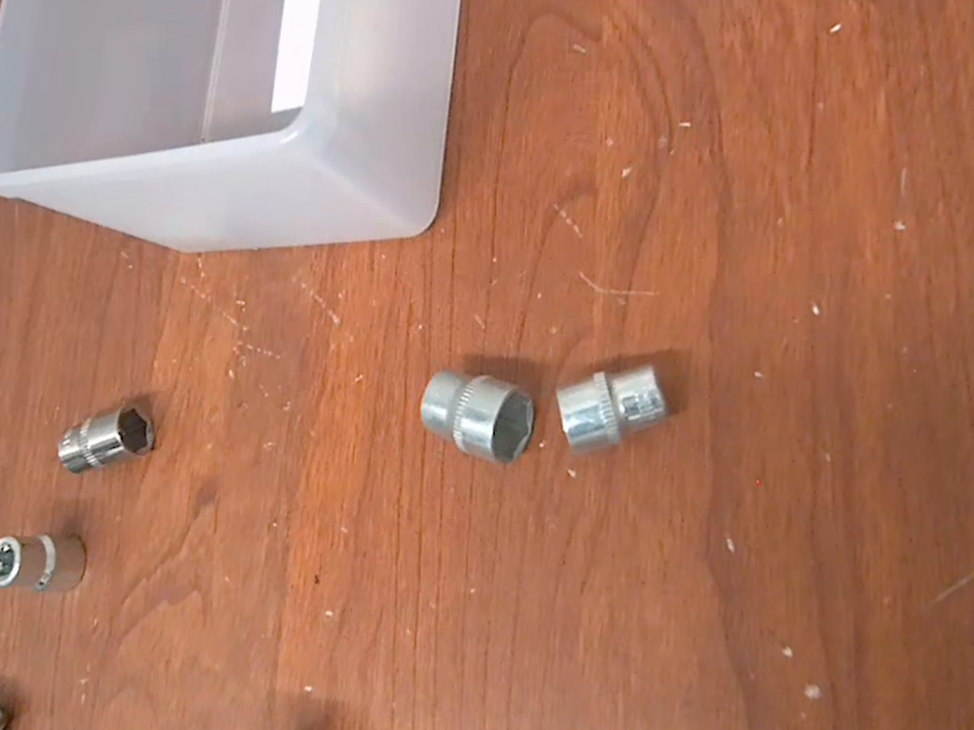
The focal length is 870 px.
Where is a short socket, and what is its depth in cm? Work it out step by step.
Location: (477, 410)
Edges: (423, 397), (531, 432)
Size in the image = √((531 - 423)² + (432 - 397)²) = 114 px
Real size ≈ 2.7 cm
Depth = focal length · real size / size in the image = 870 · 2.7 / 114 = 20.6 cm
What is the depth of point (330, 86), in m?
0.181
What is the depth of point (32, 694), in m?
0.271
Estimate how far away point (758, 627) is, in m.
0.183
